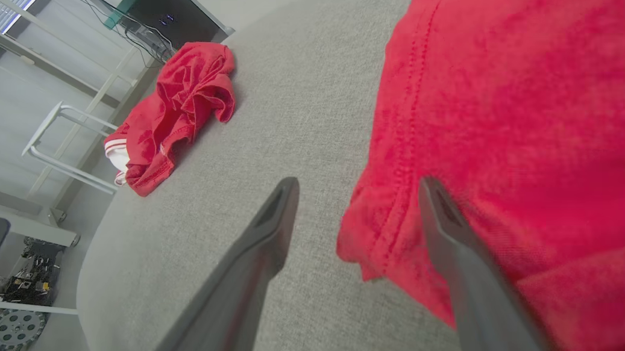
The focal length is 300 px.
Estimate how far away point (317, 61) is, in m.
0.232
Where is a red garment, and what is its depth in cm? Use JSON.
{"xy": [167, 118], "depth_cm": 30.3}
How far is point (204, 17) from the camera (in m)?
1.989
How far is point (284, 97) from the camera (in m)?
0.231
